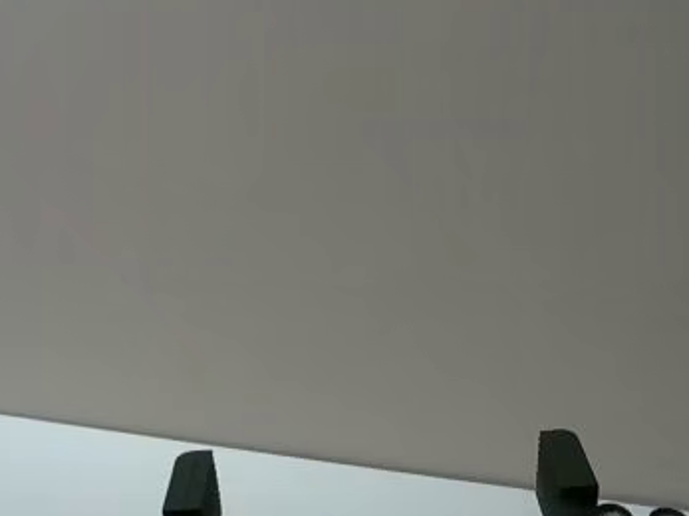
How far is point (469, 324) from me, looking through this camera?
46.0 centimeters

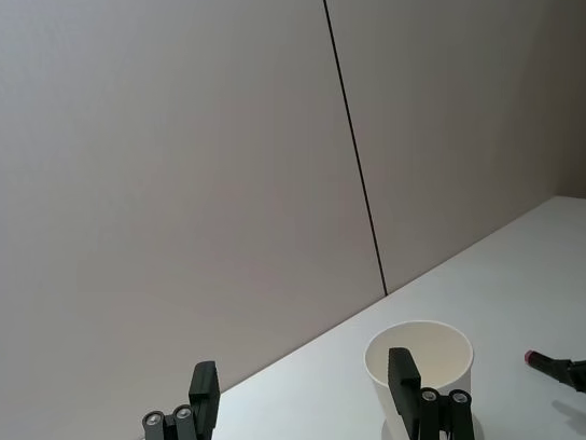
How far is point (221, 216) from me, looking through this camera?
52.0 centimeters

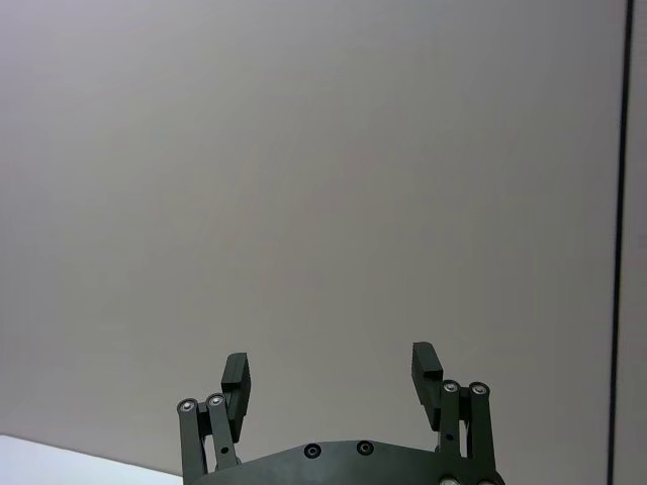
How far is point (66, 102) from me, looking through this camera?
48.7 centimeters

